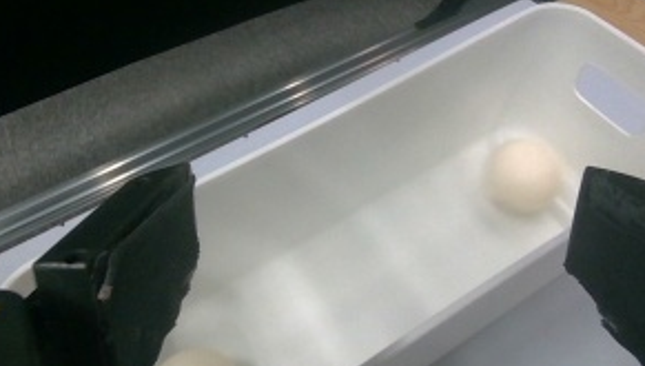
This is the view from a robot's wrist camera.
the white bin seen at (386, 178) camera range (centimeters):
26.6
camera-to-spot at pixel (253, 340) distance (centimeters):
24.8
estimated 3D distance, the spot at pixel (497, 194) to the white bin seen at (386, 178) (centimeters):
6.8
